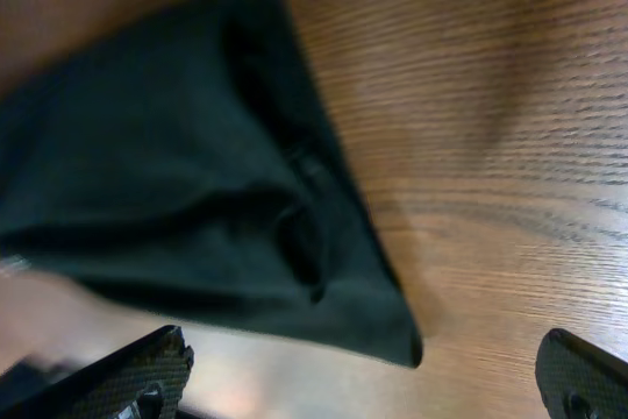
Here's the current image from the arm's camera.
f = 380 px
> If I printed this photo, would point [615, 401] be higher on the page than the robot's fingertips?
No
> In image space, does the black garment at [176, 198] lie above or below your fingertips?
Above
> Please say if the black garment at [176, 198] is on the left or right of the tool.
Left
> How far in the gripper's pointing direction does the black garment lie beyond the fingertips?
10.2 cm
